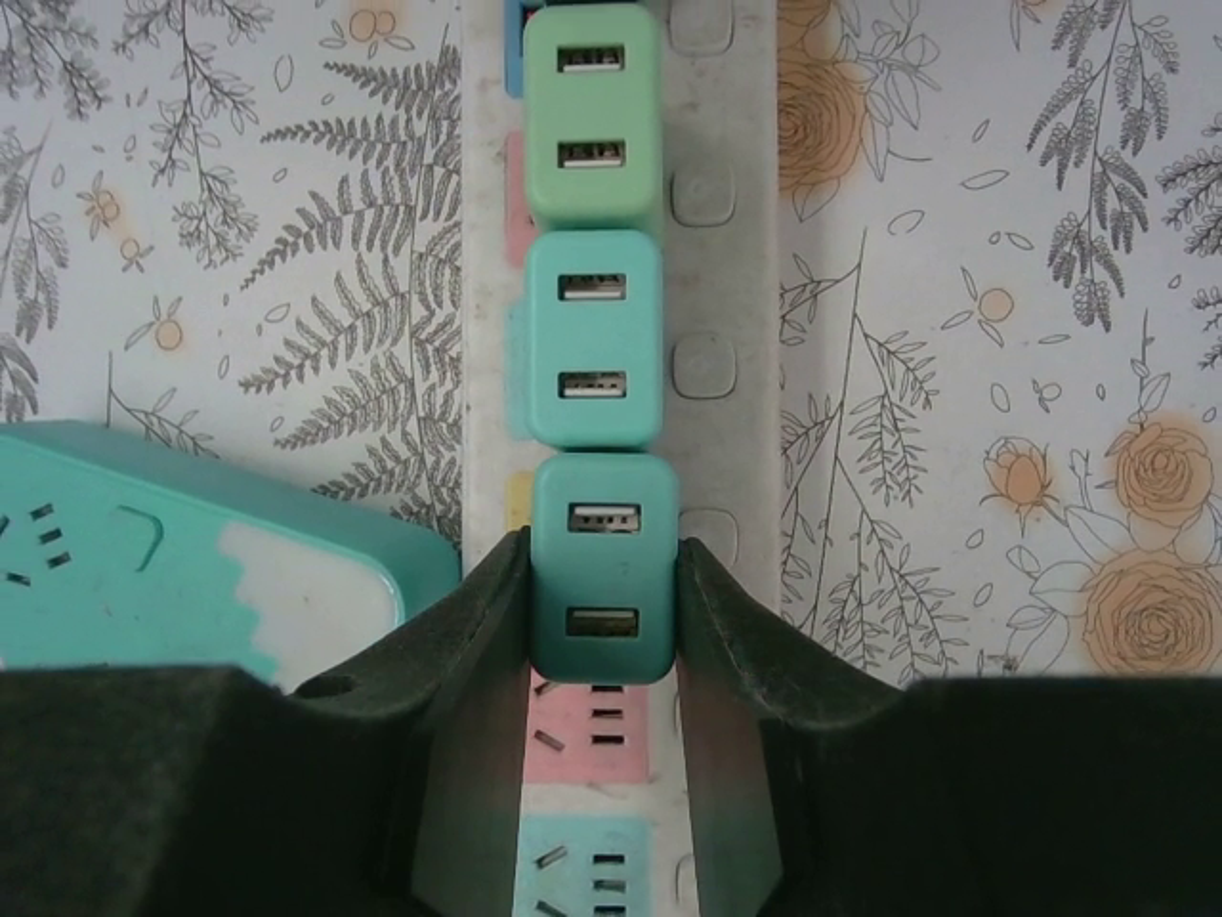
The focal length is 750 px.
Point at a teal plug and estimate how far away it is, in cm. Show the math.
Location: (602, 516)
Endpoints: (604, 453), (604, 682)
Span in pixels = 682 - 453 = 229 px
Physical span ≈ 4.0 cm
Depth = focal length × physical span / span in pixels = 750 × 4.0 / 229 = 13.1 cm
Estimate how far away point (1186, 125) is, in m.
0.205
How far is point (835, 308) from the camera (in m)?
0.210
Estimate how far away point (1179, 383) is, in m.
0.205
